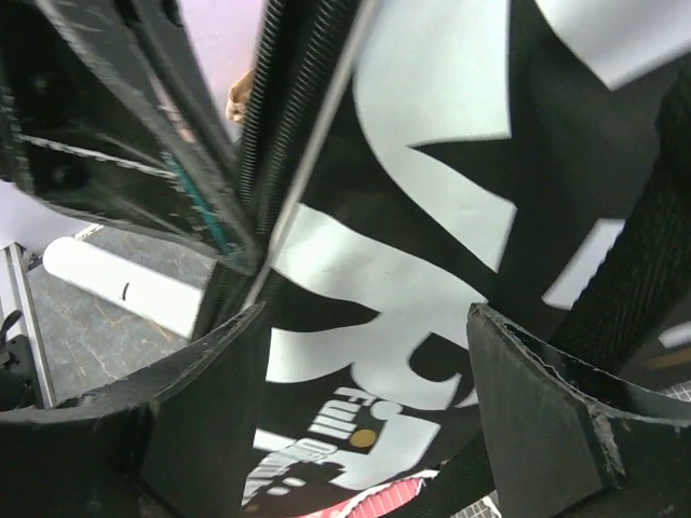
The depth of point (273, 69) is 10.7 cm.
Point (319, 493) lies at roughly 24.9 cm from the camera.
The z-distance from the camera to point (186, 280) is 70.2 cm.
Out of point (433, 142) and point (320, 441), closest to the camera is point (433, 142).
